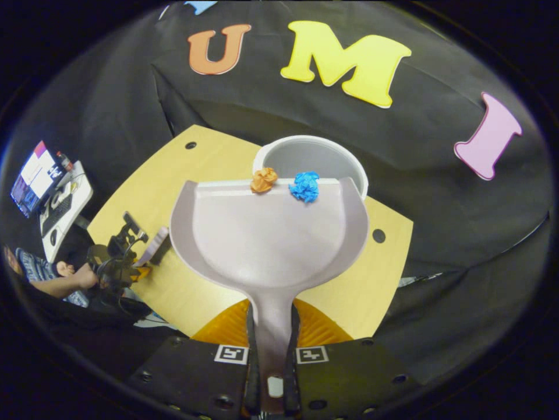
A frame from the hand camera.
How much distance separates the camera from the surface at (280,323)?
4.0 inches

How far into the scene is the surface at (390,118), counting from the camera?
14.9 inches

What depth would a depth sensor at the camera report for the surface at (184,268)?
16.1 inches

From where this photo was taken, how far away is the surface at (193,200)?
7.6 inches

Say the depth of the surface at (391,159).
18.2 inches

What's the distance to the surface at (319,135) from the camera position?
20.8 inches

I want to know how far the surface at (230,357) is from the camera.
2.2 inches

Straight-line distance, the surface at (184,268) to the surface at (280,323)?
15.5 inches

